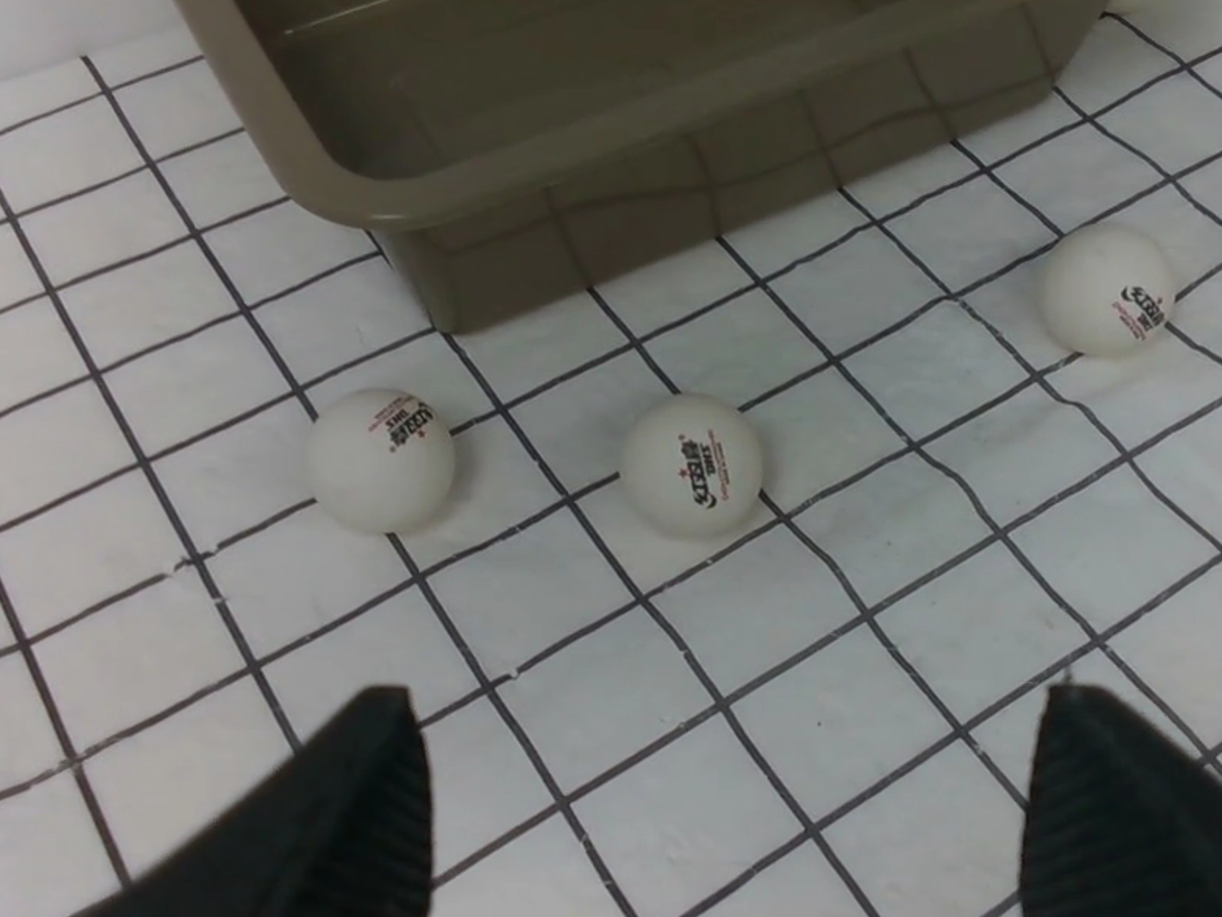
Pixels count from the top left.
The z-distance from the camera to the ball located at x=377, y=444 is 0.373 m.
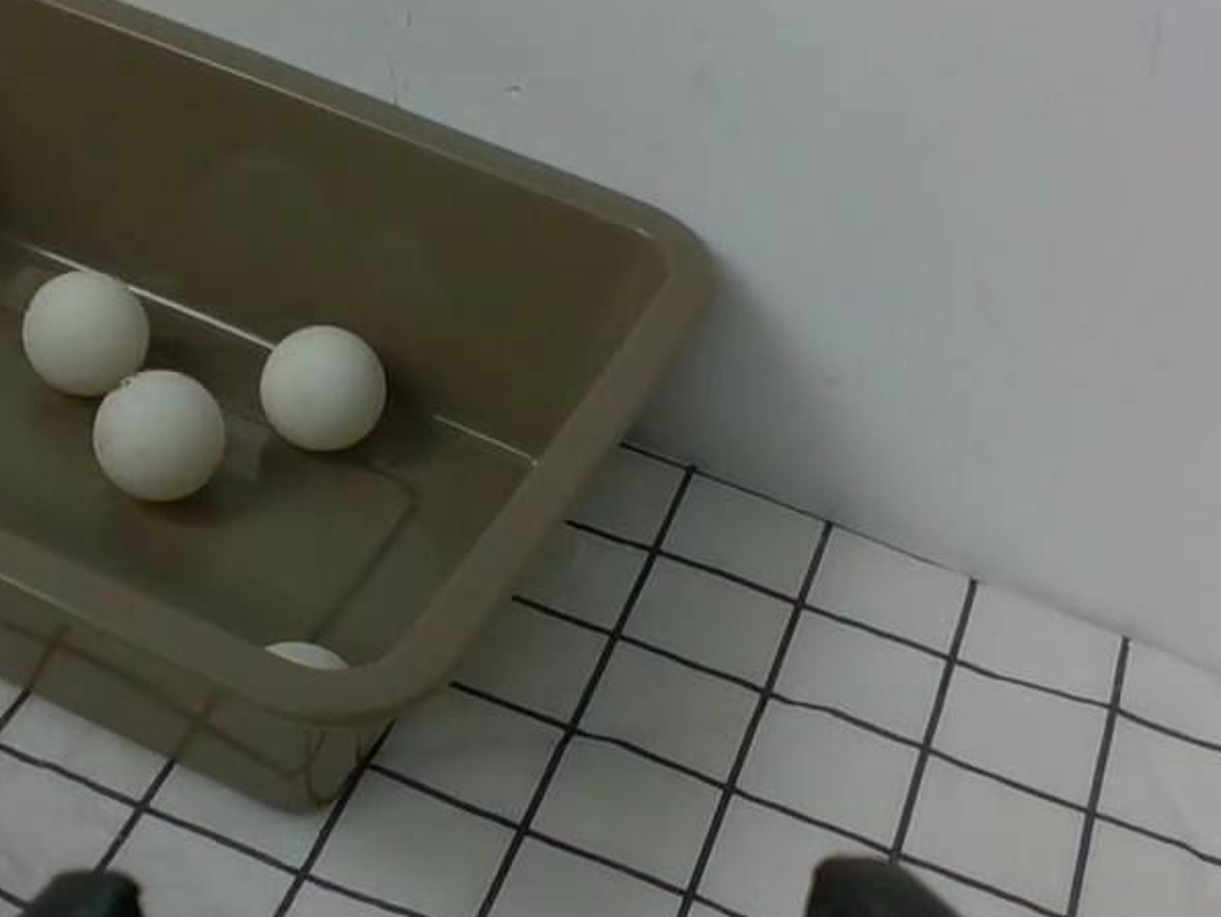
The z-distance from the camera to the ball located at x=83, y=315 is 0.590 m.
